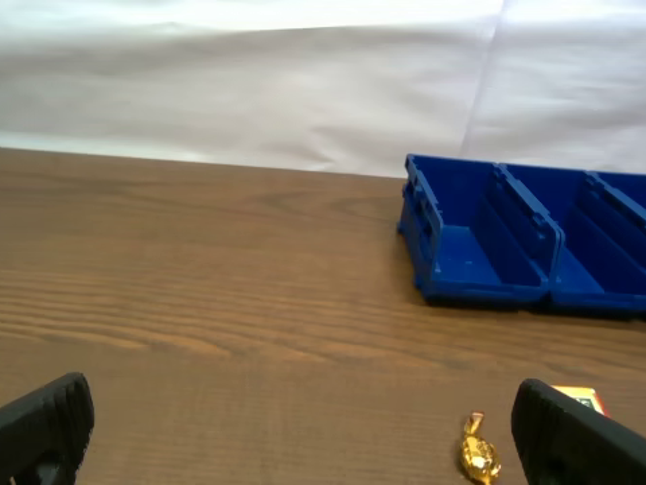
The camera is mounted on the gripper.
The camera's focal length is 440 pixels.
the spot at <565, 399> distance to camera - 84 millimetres
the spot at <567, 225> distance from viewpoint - 501 millimetres
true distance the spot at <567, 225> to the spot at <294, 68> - 367 millimetres
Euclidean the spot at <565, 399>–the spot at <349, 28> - 517 millimetres
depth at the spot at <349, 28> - 518 millimetres
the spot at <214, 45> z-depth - 528 millimetres
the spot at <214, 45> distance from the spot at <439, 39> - 270 millimetres
